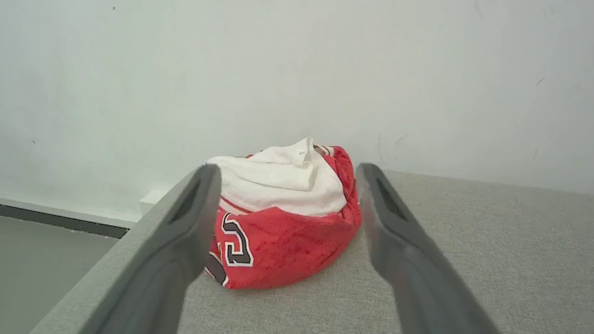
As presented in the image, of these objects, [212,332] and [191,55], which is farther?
[191,55]

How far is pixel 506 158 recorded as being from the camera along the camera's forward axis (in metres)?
0.611

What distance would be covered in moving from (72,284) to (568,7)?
1.116 meters

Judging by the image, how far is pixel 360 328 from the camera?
0.280 metres

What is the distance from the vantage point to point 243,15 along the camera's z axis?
59.3cm

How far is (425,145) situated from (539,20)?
263 mm

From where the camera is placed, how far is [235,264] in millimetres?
300

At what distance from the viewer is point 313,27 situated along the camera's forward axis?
1.892 ft

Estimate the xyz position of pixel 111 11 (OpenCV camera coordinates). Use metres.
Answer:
(-0.358, -0.297, 0.645)

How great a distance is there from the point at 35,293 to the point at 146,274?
0.989 m

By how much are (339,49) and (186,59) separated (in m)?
0.296

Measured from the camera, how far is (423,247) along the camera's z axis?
7.4 centimetres

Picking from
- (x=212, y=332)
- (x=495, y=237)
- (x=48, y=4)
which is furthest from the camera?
(x=48, y=4)

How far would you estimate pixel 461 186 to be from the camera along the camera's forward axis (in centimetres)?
47.9

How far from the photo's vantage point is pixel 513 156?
0.606m

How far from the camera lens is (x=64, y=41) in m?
0.700

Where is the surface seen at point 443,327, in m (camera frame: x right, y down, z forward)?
(0.024, 0.026, 0.060)

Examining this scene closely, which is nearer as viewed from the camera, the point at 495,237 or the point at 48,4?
the point at 495,237

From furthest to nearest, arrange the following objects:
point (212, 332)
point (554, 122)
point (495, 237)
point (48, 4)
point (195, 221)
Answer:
point (48, 4), point (554, 122), point (495, 237), point (212, 332), point (195, 221)

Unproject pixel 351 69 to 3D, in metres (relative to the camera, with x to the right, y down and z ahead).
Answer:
(0.094, -0.169, 0.597)

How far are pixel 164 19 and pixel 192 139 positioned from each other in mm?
248

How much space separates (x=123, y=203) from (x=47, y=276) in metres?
0.238
